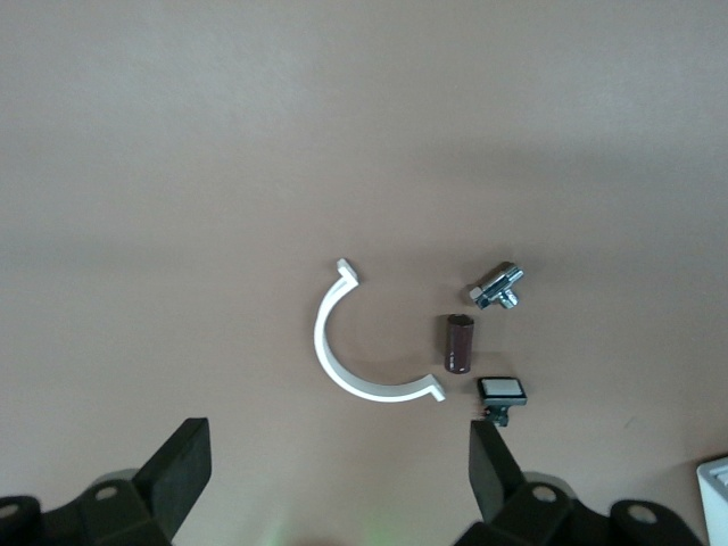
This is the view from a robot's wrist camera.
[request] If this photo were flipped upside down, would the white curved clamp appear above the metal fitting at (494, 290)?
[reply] yes
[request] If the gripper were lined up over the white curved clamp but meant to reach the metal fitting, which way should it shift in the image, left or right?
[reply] right
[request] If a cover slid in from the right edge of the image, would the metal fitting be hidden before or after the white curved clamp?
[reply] before
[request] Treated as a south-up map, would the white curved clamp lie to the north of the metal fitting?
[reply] yes
